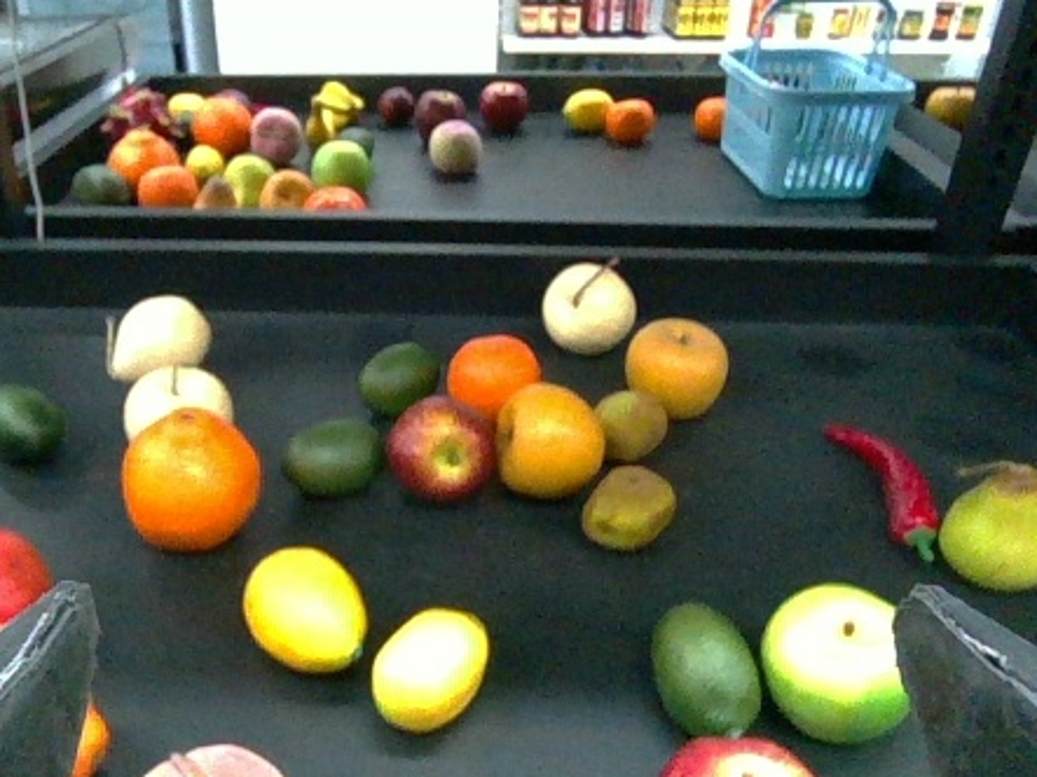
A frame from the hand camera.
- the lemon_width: 6 centimetres
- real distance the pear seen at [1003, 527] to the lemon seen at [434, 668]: 39 centimetres
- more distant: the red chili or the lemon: the red chili
